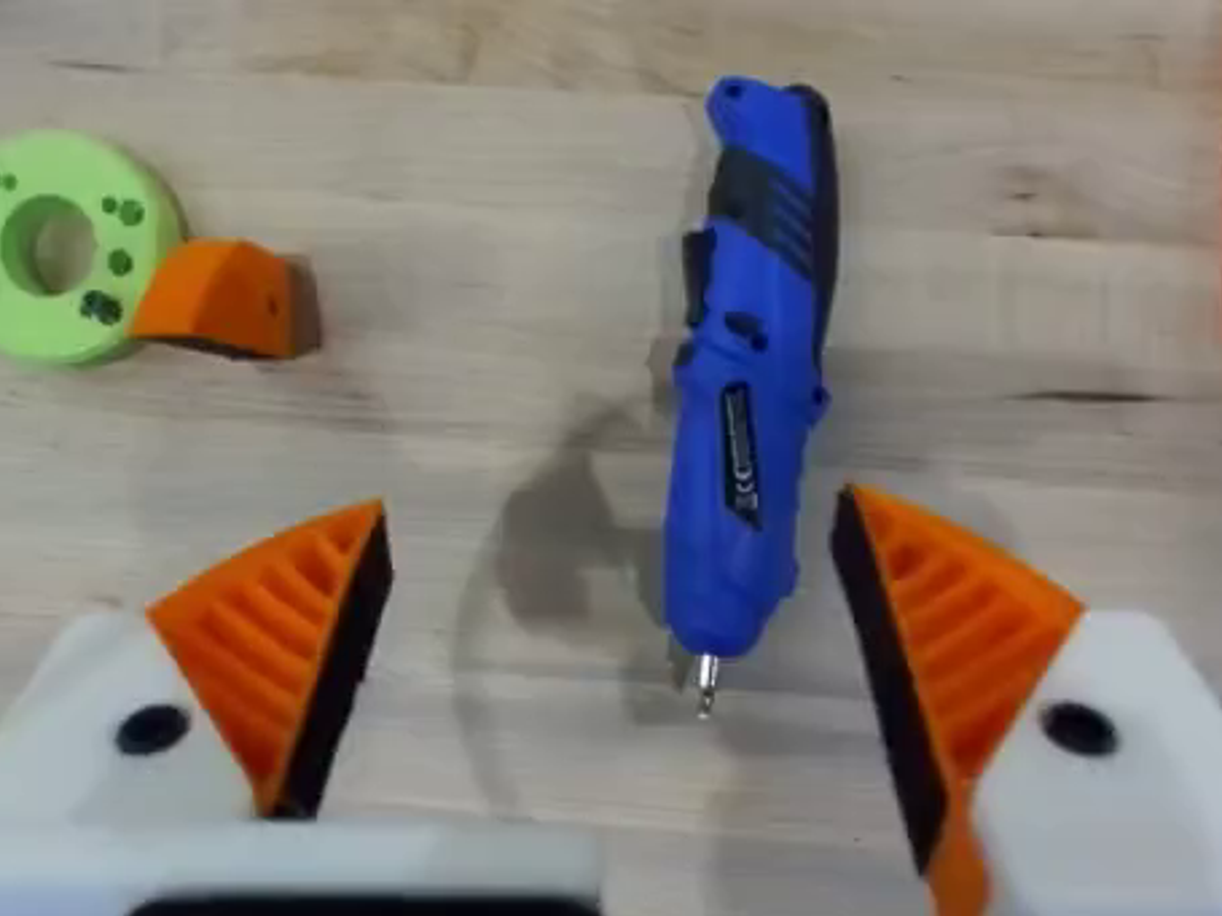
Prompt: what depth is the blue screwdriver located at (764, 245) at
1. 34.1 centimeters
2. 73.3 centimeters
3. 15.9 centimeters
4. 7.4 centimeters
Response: 1.

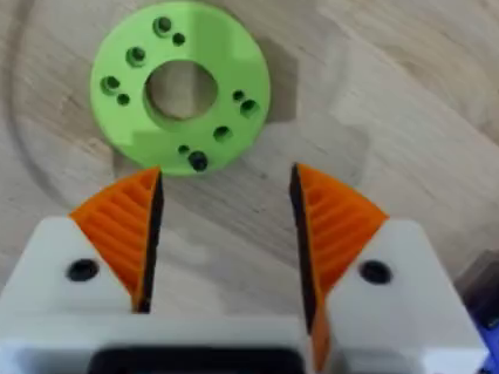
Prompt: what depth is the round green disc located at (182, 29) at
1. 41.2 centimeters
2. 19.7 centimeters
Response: 2.

